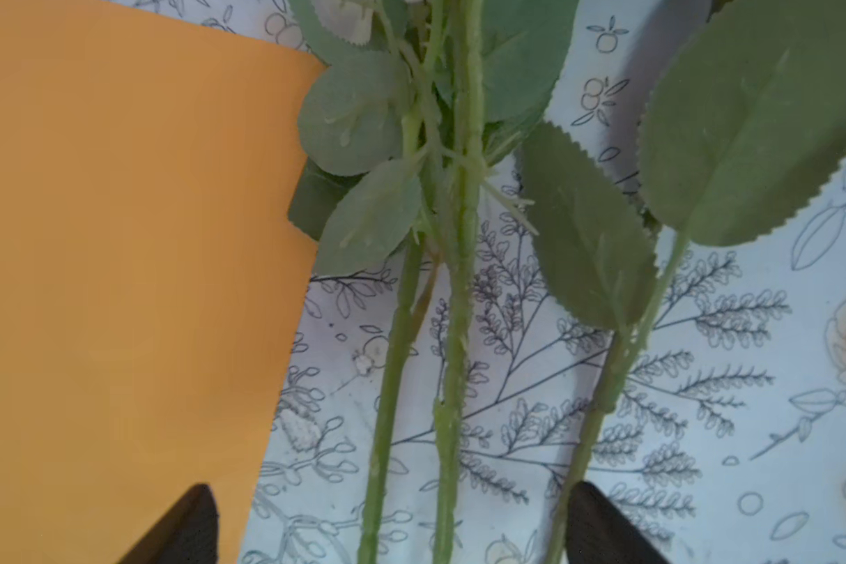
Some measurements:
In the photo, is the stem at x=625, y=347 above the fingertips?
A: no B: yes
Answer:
B
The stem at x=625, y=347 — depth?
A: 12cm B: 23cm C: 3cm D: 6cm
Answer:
A
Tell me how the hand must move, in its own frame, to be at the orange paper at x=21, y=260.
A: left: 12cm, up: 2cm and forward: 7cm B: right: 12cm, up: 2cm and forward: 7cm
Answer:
A
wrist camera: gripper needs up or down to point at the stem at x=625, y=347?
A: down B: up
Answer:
B
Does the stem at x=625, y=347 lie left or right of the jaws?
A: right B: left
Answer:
A
